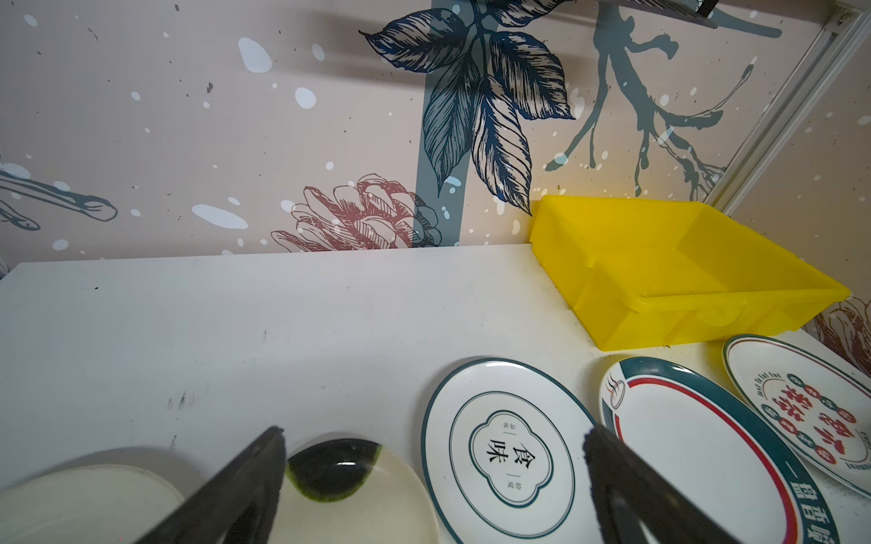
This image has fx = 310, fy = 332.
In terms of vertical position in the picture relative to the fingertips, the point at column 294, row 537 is further down.
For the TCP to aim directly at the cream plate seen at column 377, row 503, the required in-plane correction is 4 cm left and 19 cm down.
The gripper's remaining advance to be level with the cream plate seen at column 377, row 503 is 8 cm.
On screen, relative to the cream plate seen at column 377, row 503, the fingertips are higher.
